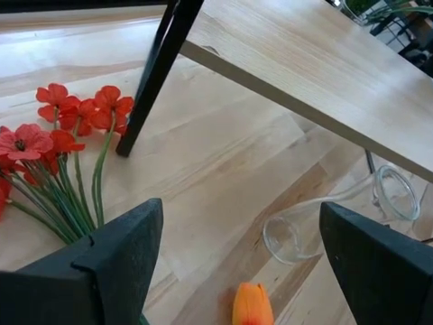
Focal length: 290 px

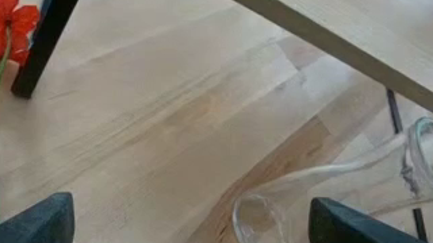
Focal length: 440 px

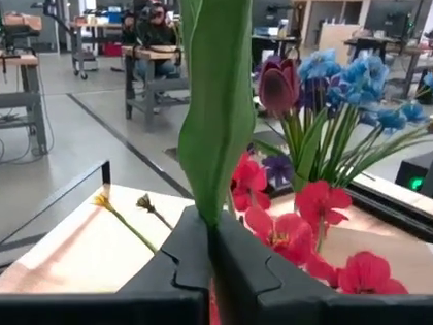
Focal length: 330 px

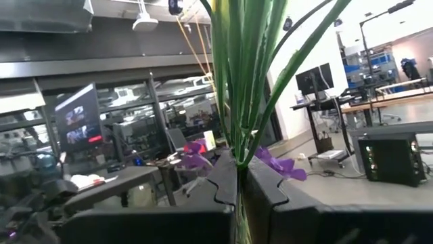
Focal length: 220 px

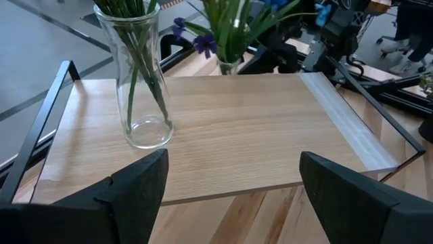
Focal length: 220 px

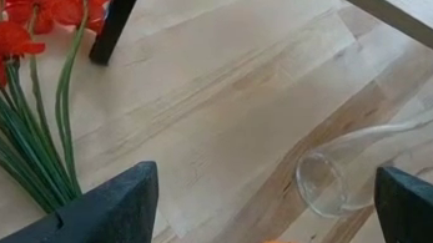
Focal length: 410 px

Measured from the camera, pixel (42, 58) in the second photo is 24 cm away.
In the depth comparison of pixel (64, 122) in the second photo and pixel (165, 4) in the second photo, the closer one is pixel (64, 122) in the second photo.
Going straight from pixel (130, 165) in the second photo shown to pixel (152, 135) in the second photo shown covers 3 cm.
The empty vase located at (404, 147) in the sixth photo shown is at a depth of 30 cm.
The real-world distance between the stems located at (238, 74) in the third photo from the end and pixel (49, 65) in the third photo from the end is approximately 368 cm.
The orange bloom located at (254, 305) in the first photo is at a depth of 25 cm.
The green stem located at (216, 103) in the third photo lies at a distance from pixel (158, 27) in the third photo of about 386 cm.
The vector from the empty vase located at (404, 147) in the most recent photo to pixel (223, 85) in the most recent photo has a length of 15 cm.
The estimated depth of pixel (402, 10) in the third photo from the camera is 502 cm.
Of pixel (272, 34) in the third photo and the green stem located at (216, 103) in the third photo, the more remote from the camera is pixel (272, 34) in the third photo.
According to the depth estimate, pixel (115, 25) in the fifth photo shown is 15 cm from the camera.
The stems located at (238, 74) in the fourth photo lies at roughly 9 cm from the camera.
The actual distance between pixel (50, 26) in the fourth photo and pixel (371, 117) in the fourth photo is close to 412 cm.
